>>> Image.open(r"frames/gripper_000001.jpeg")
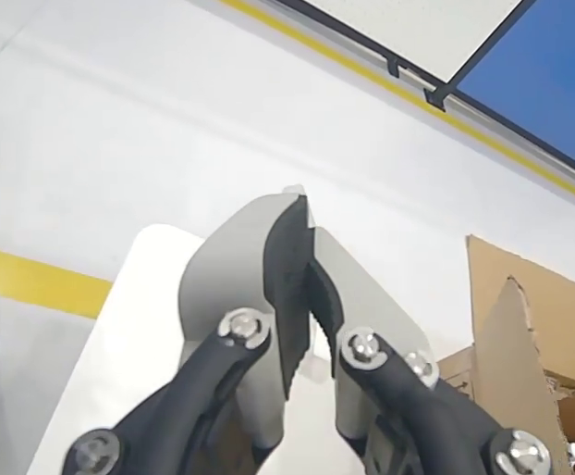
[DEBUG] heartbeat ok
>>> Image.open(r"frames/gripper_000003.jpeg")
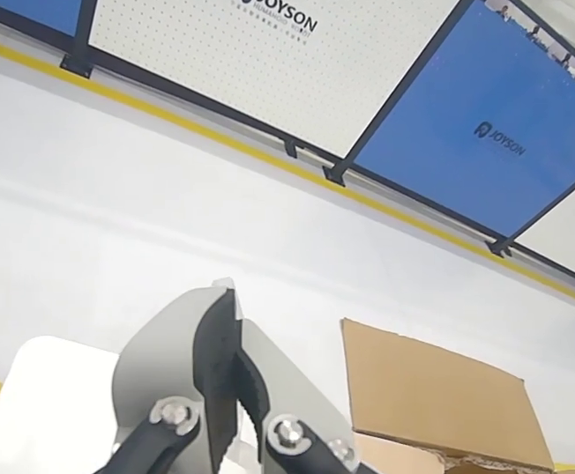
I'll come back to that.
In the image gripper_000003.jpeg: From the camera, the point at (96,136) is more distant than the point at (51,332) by 0.71 m.
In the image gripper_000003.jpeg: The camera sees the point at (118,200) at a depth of 1.54 m.
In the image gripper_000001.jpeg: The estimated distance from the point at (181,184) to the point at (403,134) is 1.20 m.
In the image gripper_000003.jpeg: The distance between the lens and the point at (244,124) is 2.38 m.
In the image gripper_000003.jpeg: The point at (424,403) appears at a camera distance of 0.42 m.
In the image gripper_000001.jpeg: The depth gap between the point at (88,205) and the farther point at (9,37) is 0.18 m.
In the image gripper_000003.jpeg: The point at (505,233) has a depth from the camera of 3.08 m.
